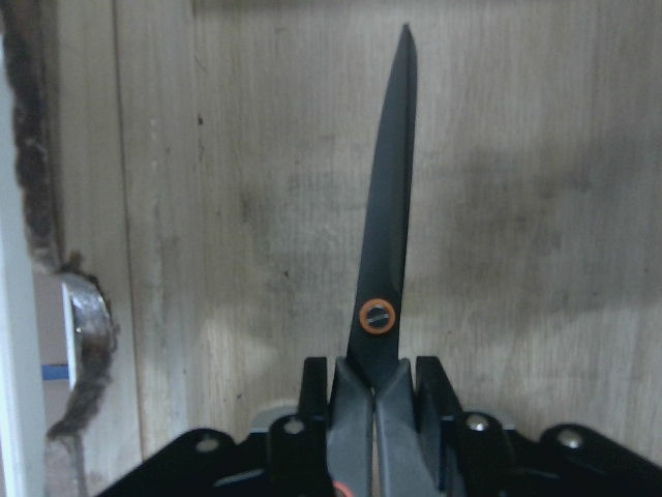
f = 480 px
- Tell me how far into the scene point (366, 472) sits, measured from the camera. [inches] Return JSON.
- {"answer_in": 5.2}
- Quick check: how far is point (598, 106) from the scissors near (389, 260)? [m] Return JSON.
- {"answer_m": 0.092}
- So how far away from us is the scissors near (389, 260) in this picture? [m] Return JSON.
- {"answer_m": 0.134}
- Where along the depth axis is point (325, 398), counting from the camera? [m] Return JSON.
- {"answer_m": 0.132}
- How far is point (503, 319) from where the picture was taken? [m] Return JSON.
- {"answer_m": 0.166}
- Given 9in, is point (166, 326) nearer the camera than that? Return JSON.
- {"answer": true}
